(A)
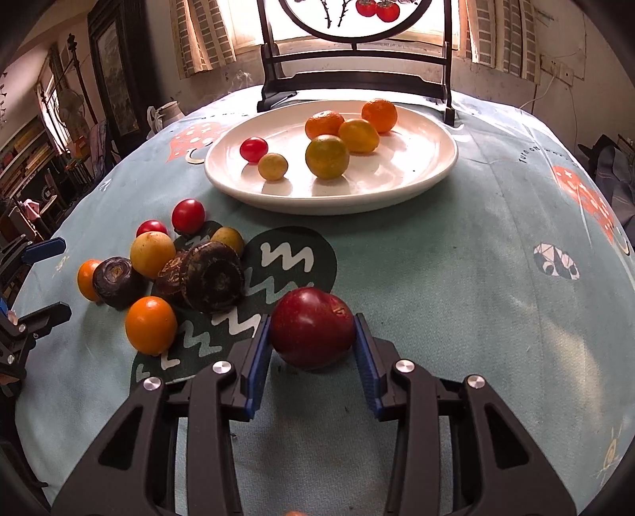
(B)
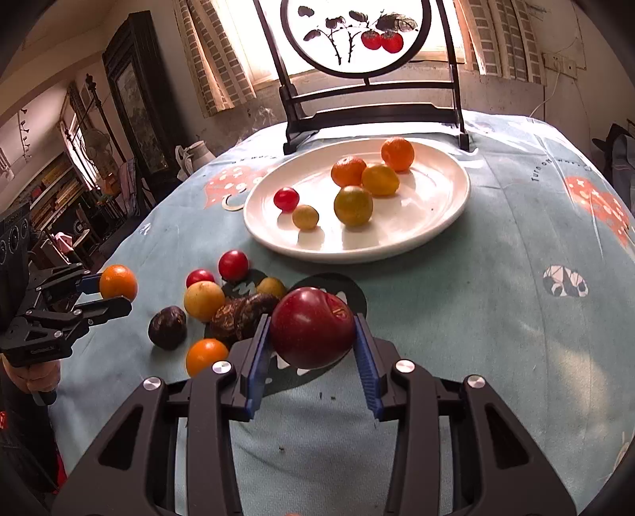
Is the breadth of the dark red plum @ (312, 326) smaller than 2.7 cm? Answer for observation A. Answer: No
